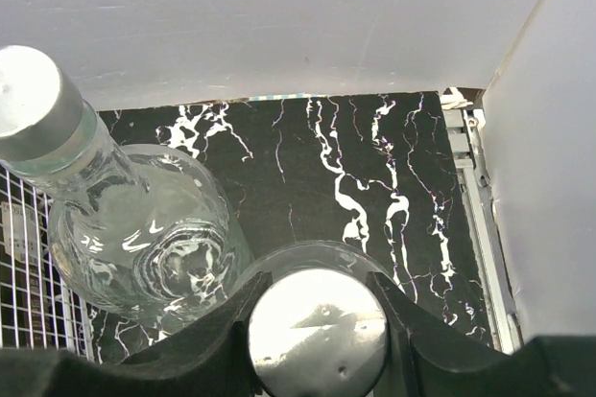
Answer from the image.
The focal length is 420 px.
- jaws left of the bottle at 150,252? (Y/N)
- N.
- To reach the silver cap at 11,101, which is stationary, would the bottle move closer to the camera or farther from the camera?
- Closer.
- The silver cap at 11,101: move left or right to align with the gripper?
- Right.
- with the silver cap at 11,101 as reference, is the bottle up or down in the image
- Down.
